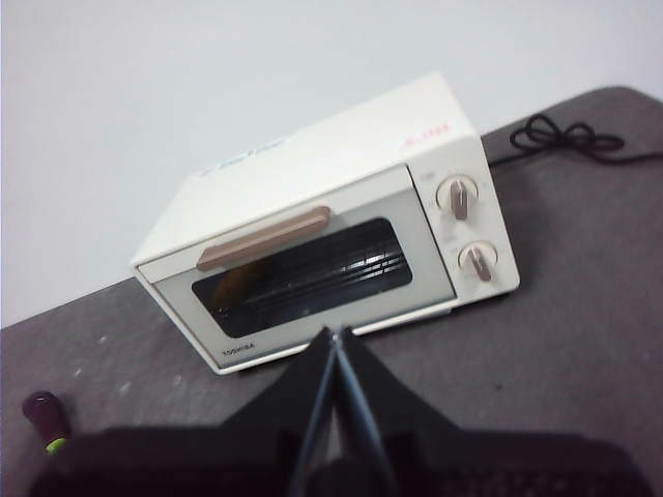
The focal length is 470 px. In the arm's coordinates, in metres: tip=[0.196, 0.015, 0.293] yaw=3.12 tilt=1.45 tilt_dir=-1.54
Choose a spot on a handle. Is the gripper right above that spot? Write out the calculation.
Handle: at (309, 223)
Where the gripper would land: below the image
Offset right in the image ≈ -0.058 m
Offset up in the image ≈ 0.266 m
Image right, in the arm's axes = (cos(yaw), sin(yaw)) = (cos(3.12), sin(3.12)) = (-1.000, 0.022)
Image up, in the arm's axes = (-sin(yaw), cos(yaw)) = (-0.022, -1.000)
Move = offset right × image right + offset up × image up = -0.058 × (-1.000, 0.022) + 0.266 × (-0.022, -1.000) = (0.052, -0.267) m
Goal = tip + move = (0.196, 0.015) + (0.052, -0.267) = (0.248, -0.252) m
Length of the move = √(0.052² + (-0.267)²) = 0.272 m
Lined up (within 0.02 m)? 0.272 ≥ 0.02, so no
